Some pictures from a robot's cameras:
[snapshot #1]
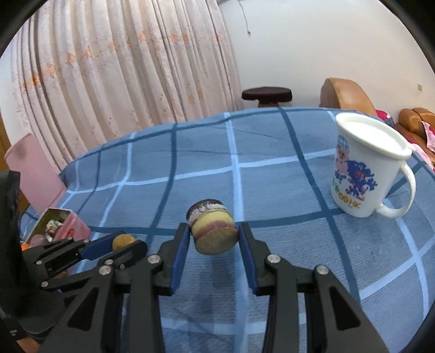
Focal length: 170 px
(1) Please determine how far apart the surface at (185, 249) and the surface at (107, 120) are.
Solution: Around 47.9 inches, point to point.
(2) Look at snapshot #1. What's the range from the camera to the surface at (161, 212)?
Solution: Roughly 8.5 inches.
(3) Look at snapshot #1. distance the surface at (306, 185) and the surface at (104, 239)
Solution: I'd say 9.7 inches.
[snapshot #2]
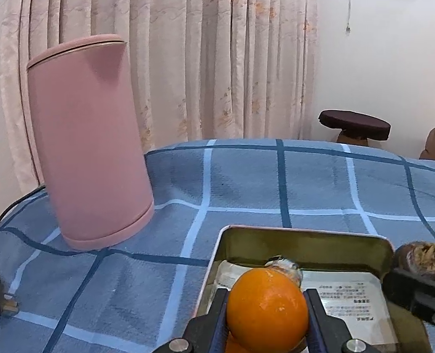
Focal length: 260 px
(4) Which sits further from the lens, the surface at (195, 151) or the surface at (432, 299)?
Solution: The surface at (195, 151) sits farther back.
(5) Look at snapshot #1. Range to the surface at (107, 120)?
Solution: The depth is 36.9 inches.
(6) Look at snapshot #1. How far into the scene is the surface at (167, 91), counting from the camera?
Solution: Close to 48.8 inches.
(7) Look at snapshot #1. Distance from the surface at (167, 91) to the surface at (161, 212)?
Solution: Roughly 54.0 inches in a straight line.
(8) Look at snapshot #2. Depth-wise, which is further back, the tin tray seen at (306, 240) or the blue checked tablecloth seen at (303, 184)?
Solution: It's the blue checked tablecloth.
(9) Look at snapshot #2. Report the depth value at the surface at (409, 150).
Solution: The depth is 79.6 inches.
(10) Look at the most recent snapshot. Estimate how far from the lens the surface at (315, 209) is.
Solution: The camera is 12.4 inches from the surface at (315, 209).
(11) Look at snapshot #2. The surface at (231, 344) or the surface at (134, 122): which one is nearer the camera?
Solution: the surface at (231, 344)
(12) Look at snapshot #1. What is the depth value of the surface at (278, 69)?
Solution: I'd say 67.4 inches.
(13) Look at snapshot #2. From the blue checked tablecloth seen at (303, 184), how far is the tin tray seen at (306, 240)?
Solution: Around 5.9 inches.
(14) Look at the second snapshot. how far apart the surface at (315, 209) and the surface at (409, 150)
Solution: roughly 96.1 inches
